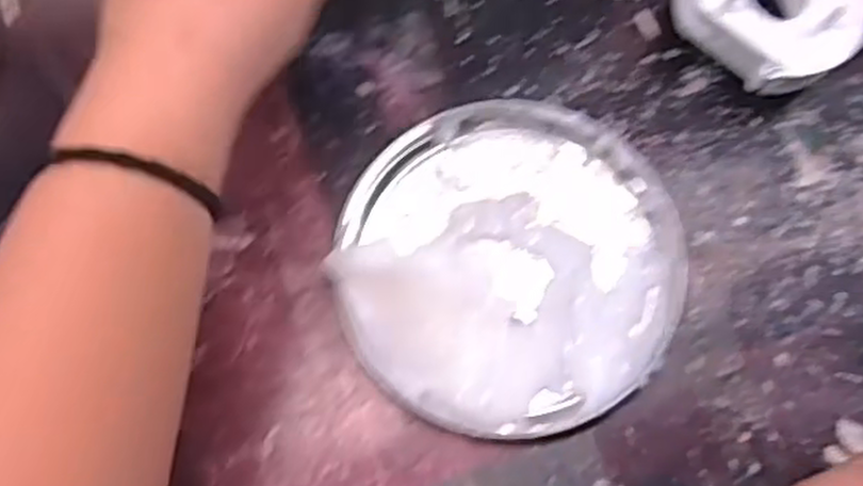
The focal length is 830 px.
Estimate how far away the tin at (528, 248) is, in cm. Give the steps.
Opposite edges: (324, 269), (686, 269)
Physical size ≈ 13.8 cm
Size in the image = 686 − 324 = 362 px
Distance from the camera = focal length × physical size ÷ size in the image = 830 × 13.8 ÷ 362 = 31.6 cm
